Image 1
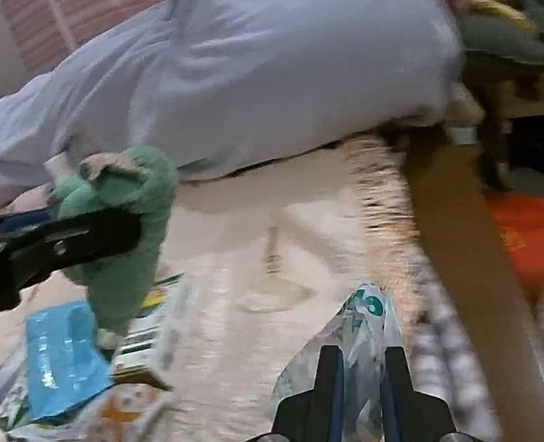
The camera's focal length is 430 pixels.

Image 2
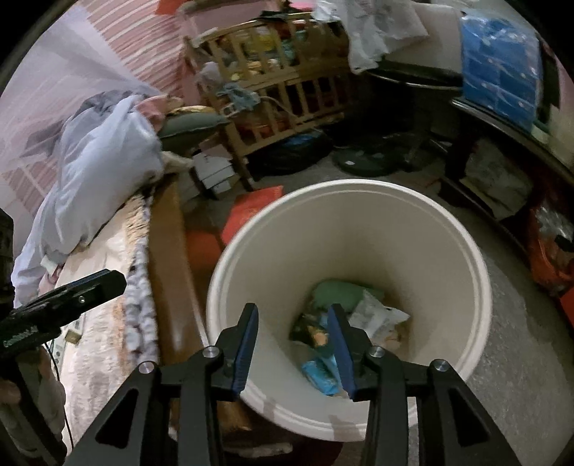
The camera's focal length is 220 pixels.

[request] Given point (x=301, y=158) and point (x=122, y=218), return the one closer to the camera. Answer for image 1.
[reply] Point (x=122, y=218).
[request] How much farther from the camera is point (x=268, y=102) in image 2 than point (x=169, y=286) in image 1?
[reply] 44.0 cm.
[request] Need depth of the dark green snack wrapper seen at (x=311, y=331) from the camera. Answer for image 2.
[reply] 33.5 cm.
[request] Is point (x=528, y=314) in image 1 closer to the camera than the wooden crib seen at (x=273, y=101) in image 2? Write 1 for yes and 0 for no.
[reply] 1
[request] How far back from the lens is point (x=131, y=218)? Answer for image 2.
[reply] 33.7 cm.
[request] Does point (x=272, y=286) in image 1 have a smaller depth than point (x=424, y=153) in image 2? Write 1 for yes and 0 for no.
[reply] 1
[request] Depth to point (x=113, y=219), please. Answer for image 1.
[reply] 16.6 cm.
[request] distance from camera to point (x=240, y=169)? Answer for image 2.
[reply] 102.5 cm.
